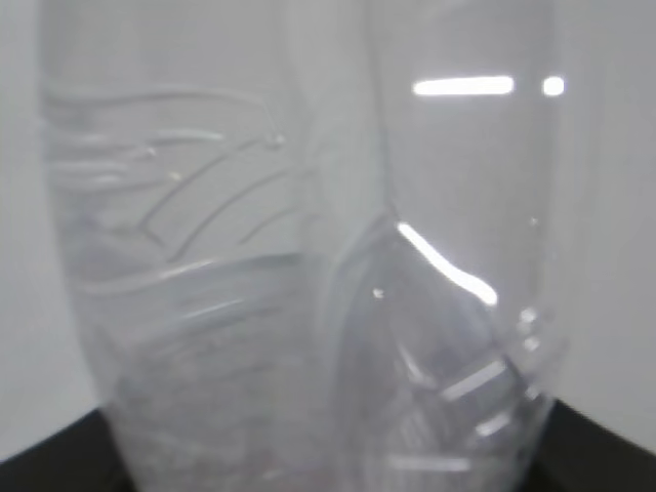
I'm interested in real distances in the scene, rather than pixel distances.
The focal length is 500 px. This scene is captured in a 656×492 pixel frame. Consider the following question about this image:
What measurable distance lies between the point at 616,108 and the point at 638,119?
15mm

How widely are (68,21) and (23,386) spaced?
25.0 cm

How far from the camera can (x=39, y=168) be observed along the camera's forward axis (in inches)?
13.32

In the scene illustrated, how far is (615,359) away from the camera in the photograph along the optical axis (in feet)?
0.975

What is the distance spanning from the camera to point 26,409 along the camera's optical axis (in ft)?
1.035

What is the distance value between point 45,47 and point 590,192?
14.65 inches

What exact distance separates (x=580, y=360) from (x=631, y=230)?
8.4 centimetres

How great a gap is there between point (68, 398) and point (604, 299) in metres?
0.359

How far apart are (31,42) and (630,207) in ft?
1.299

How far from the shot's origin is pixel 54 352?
0.344m

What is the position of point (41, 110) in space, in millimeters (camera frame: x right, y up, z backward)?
(-193, 79, -340)

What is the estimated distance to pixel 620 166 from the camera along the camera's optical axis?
0.311 meters

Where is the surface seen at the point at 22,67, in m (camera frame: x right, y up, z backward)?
(-0.199, 0.103, -0.327)

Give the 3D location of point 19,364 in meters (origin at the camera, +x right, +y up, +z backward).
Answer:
(-0.191, -0.085, -0.313)

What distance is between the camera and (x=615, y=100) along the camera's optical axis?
319 millimetres

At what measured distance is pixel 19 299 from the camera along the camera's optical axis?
31.5 cm

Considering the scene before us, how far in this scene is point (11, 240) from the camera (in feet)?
1.025

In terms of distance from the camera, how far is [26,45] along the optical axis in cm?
33.1
